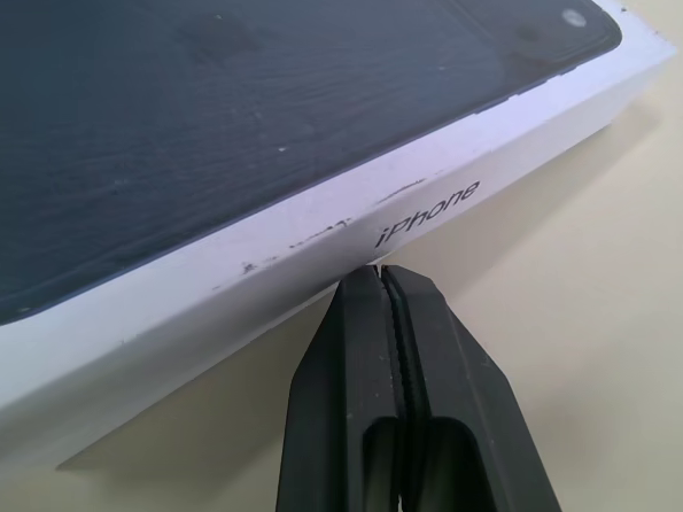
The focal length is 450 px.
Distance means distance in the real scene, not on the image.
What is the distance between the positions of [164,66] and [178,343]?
51 millimetres

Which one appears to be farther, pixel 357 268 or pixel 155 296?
pixel 357 268

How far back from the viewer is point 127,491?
88 mm

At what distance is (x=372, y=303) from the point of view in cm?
7.6

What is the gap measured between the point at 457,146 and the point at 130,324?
0.214ft

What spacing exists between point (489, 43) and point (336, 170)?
0.059 metres

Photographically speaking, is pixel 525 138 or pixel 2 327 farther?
pixel 525 138

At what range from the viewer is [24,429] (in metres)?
0.067

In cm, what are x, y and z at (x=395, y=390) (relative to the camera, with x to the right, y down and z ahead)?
(0.7, 1.9, 6.3)

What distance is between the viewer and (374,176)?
0.262 ft

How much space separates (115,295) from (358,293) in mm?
38

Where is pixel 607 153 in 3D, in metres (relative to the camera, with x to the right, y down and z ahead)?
(0.088, -0.034, 0.149)

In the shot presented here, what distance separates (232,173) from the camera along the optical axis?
7.5 centimetres

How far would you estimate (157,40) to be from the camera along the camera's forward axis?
0.086 metres

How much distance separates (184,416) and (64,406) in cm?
2.9

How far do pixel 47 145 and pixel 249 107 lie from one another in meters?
0.034

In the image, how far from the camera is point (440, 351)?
66 mm

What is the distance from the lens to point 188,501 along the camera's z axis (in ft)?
0.288

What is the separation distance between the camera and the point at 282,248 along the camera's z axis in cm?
7.0

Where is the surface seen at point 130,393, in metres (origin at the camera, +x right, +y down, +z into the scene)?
(-0.037, 0.024, 0.079)

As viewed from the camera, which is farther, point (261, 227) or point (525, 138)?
point (525, 138)
